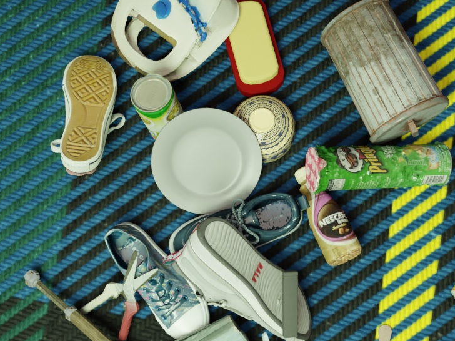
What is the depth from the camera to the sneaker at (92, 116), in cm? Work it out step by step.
Edge pixels: (100, 57), (78, 176)
Actual size parallel to the image plane: about 20.1 cm
Size in the image = sqrt((100 - 78)^2 + (176 - 57)^2) = 121 px
Focal length: about 570 px
Depth = focal length * actual size / size in the image = 570 * 20.1 / 121 = 94.7 cm
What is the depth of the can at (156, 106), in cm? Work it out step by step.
Edge pixels: (139, 78), (167, 124)
Actual size parallel to the image plane: about 8.6 cm
Size in the image = sqrt((167 - 139)^2 + (124 - 78)^2) = 54 px
Depth = focal length * actual size / size in the image = 570 * 8.6 / 54 = 90.8 cm
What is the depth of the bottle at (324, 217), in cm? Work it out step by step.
Edge pixels: (300, 167), (348, 261)
Actual size parallel to the image plane: about 17.0 cm
Size in the image = sqrt((348 - 300)^2 + (261 - 167)^2) = 106 px
Depth = focal length * actual size / size in the image = 570 * 17.0 / 106 = 91.4 cm
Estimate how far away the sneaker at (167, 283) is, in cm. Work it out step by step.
Edge pixels: (114, 226), (197, 330)
Actual size parallel to the image plane: about 21.3 cm
Size in the image = sqrt((197 - 114)^2 + (330 - 226)^2) = 133 px
Depth = focal length * actual size / size in the image = 570 * 21.3 / 133 = 91.3 cm
